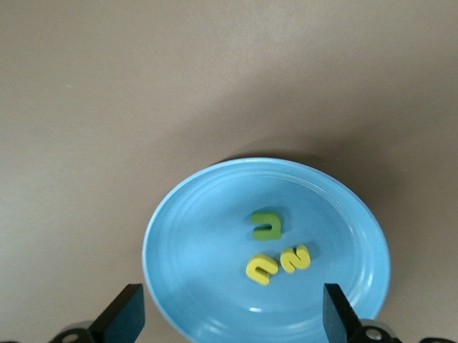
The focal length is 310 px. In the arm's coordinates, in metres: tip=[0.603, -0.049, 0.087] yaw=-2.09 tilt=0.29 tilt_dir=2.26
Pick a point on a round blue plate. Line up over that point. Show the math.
Round blue plate: pixel (188, 242)
Where the gripper would land: (251, 215)
Offset right in the picture ≈ -0.057 m
Offset up in the picture ≈ -0.031 m
Picture right, in the arm's axes = (cos(yaw), sin(yaw)) = (cos(-2.09), sin(-2.09)) = (-0.496, -0.868)
Picture up, in the arm's axes = (-sin(yaw), cos(yaw)) = (0.868, -0.496)
Move = offset right × picture right + offset up × picture up = -0.057 × (-0.496, -0.868) + (-0.031) × (0.868, -0.496) = (0.001, 0.065) m
New position = tip + move = (0.603, -0.049) + (0.001, 0.065) = (0.604, 0.016) m
Distance to move = √(0.001² + 0.065²) = 0.065 m
Lined up before moving (within 0.02 m)? 0.065 ≥ 0.02, so no
